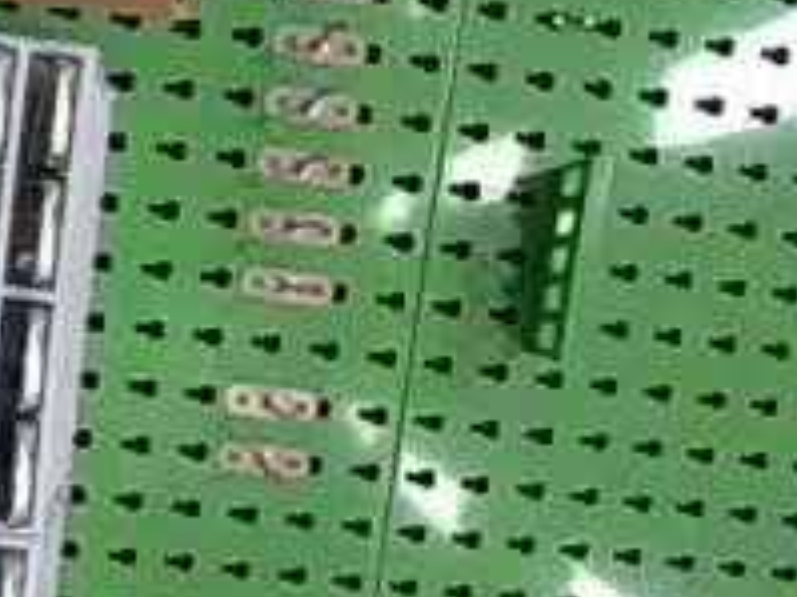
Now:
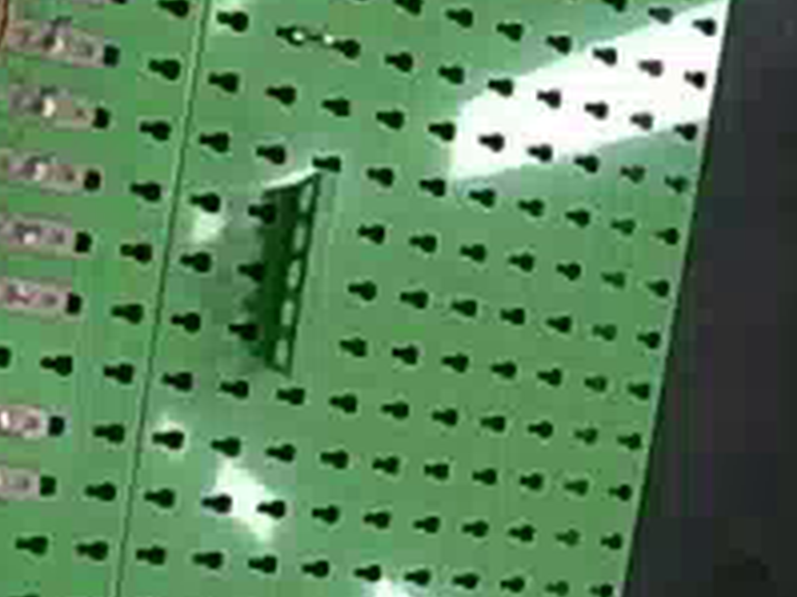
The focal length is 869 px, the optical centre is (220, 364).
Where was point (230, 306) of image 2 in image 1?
[489, 292]
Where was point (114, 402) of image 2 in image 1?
[377, 386]
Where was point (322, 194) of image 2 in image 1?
[591, 178]
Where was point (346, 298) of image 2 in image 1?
[608, 282]
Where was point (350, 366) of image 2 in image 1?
[610, 350]
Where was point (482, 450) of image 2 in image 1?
[752, 434]
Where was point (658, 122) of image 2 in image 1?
out of view
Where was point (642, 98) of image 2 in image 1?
out of view
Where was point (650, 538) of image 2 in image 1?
out of view
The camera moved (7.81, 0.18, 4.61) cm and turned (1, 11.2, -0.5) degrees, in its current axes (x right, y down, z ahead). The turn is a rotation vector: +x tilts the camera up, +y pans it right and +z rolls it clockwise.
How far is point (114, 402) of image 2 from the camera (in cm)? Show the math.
Match in image 1: (377, 386)
Lens distortion: small
Corrected for the turn = (377, 386) rotated by (-1, -11.2, 0.5) degrees = (205, 401)
Disparity in x = 205 − 114 = 91 px
Pixels from centre = 205 − 220 = -15 px
Depth = (focal length × move right − pixels from centre × move ahead) / disparity = (869 × 7.81 − (-15) × 4.61) / 91 = (6786.89 − (-69.15)) / 91 = 6856.04 / 91 = 75.3 cm
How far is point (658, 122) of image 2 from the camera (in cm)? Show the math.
Match in image 1: out of view, so can't triangulate
Depth by eye ≈ 84.5 cm
